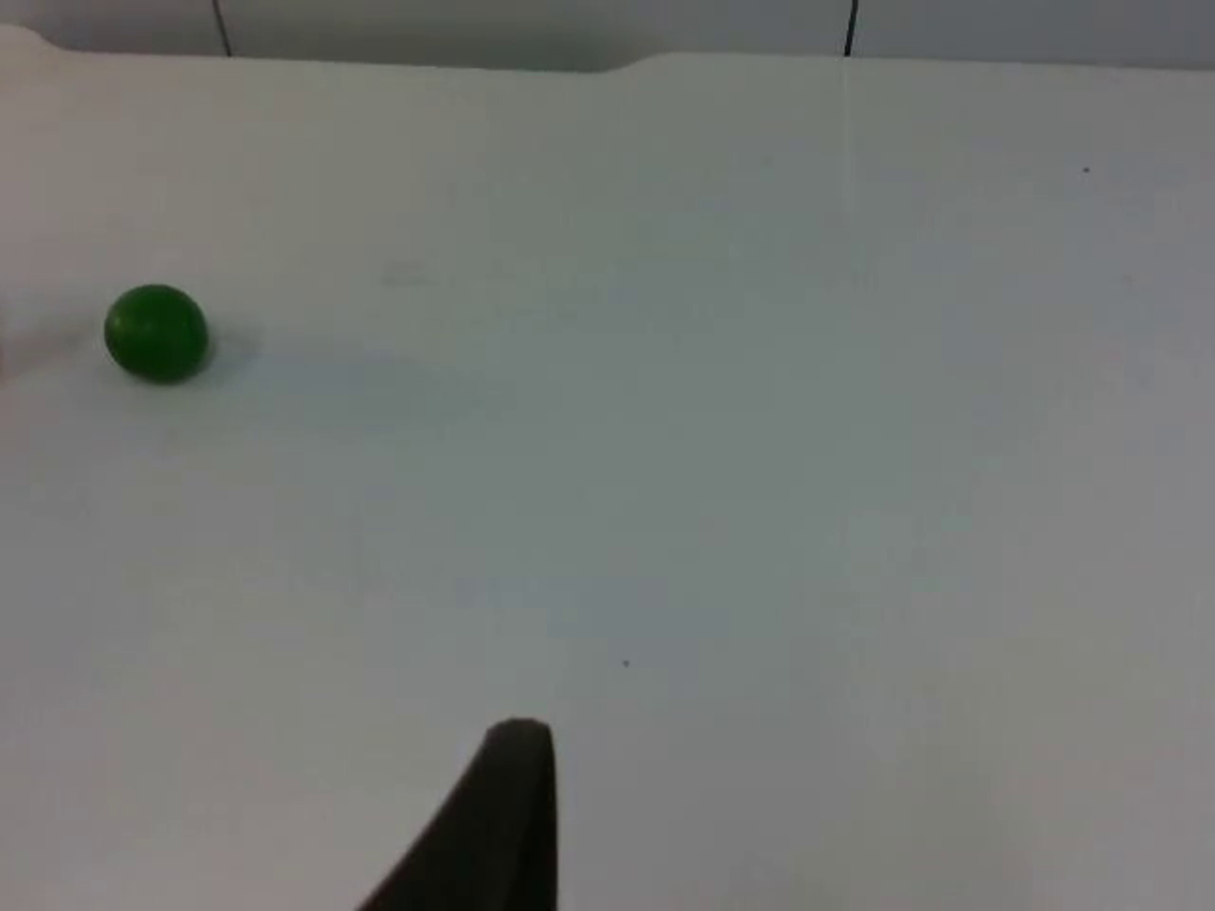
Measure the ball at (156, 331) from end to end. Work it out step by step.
Physical size ≈ 4.5 cm
Edges: (156, 285), (156, 382)
Size in pixels = 382 - 285 = 97 px
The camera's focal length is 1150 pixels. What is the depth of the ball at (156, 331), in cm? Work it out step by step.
Depth = focal length · physical size / size in pixels = 1150 · 4.5 / 97 = 53.4 cm
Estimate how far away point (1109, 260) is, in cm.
60.5
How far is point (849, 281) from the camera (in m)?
0.597
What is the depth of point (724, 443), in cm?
52.5
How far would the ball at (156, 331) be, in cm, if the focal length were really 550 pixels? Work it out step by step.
Depth = focal length · physical size / size in pixels = 550 · 4.5 / 97 = 25.5 cm
